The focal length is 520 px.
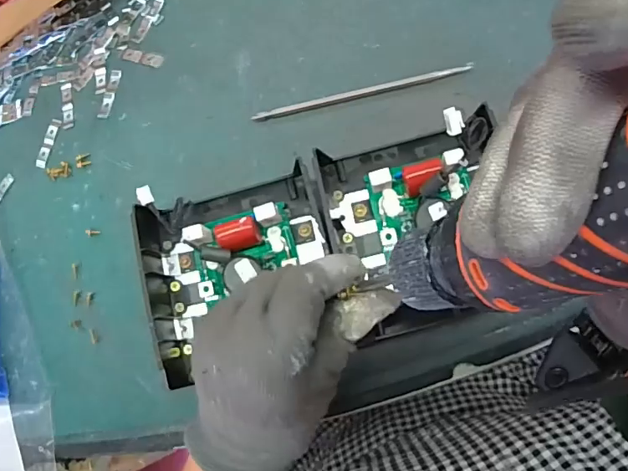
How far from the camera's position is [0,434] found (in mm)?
401

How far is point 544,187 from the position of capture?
0.094 meters

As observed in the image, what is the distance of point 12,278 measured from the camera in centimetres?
42.2

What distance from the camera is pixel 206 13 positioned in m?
0.443

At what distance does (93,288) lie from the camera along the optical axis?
41.4 centimetres
